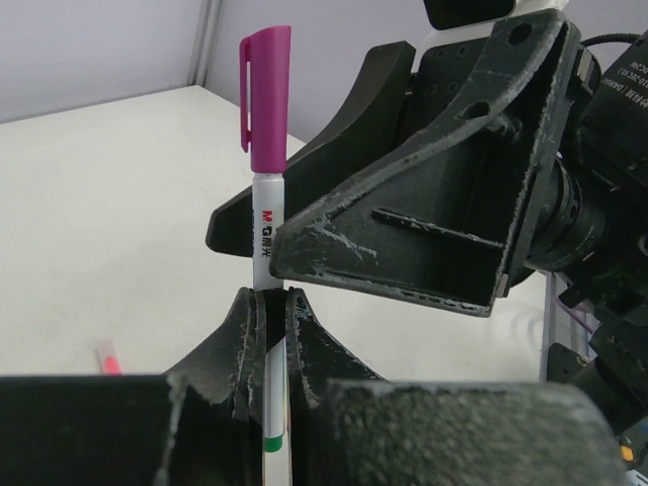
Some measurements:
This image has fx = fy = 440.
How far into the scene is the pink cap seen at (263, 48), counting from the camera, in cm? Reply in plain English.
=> The z-distance from the camera to the pink cap seen at (263, 48) is 12.6 centimetres.
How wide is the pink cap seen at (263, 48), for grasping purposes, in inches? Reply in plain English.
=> The real width of the pink cap seen at (263, 48) is roughly 0.6 inches.
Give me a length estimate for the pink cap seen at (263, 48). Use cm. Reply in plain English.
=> The object referred to as the pink cap seen at (263, 48) is roughly 4.1 centimetres long.
